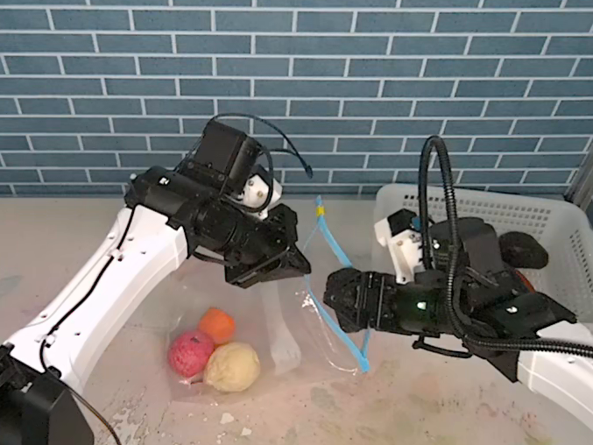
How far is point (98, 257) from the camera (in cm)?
56.2
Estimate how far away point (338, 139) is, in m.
1.166
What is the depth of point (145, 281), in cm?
57.5
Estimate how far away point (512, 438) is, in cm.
93.8
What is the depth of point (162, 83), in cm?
107.0
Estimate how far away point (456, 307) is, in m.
0.641
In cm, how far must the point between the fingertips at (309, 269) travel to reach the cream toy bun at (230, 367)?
21.9
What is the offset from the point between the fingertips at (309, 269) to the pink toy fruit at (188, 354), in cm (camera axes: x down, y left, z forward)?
12.7, 16.5, 13.2
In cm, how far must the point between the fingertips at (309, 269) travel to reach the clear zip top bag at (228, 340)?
21.2
